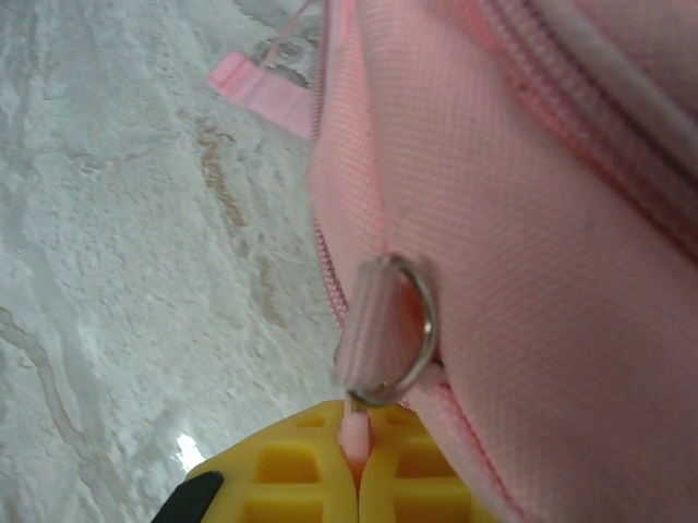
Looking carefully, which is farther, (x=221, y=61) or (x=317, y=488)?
(x=221, y=61)

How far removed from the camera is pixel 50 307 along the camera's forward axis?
20.6cm

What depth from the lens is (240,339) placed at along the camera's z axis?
190 millimetres

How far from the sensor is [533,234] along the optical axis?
6.0 centimetres

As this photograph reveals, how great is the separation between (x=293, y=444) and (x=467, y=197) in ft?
0.162

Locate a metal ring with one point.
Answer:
(420,327)

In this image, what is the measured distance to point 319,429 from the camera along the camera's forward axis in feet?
0.255

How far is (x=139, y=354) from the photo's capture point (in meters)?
0.193

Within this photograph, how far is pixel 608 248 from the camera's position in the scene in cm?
6.0

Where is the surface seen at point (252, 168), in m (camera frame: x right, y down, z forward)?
(-0.050, -0.048, 0.216)

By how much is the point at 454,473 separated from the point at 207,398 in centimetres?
14.3

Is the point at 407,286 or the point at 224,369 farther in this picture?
the point at 224,369

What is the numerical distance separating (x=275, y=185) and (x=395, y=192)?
0.151m

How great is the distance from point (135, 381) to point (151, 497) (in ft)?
0.158

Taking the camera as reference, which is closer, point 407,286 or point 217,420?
point 407,286

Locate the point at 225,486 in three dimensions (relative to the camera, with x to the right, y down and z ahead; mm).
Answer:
(-18, 32, 60)

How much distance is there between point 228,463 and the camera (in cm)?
6.7

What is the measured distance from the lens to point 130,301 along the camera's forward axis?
0.662 feet
